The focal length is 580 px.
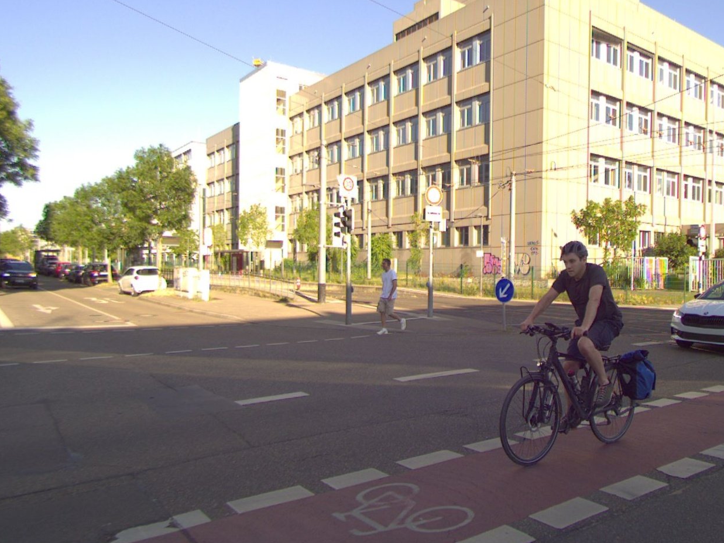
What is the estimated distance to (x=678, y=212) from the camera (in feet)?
162

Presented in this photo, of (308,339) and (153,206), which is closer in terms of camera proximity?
(308,339)

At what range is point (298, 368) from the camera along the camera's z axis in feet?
30.4

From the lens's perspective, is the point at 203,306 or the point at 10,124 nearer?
the point at 203,306

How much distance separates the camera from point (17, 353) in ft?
36.4

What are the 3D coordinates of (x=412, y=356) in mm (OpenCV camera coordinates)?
(919, 1446, 10244)

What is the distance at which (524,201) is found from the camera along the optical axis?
133 ft

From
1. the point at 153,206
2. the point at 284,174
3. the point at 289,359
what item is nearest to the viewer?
the point at 289,359

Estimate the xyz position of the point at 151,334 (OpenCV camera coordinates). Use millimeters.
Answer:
(-5030, 1462, 14472)

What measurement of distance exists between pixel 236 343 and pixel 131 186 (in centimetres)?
2079

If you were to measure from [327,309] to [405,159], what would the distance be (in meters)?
33.7

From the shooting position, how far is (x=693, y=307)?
35.3 feet

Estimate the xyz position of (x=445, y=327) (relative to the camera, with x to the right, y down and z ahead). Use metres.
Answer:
(2.16, 1.38, 14.75)

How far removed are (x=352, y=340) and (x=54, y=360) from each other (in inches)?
218

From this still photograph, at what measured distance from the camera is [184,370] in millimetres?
9125

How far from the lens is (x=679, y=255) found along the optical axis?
136ft

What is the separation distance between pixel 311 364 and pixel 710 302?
301 inches

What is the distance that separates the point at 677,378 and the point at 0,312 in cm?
2054

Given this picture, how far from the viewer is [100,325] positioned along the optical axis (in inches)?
650

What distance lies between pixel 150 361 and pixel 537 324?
7.41 m

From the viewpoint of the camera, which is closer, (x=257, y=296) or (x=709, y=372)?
(x=709, y=372)

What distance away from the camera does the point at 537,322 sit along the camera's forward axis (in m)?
4.85

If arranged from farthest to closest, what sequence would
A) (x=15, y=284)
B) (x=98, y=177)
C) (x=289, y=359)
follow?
(x=98, y=177), (x=15, y=284), (x=289, y=359)
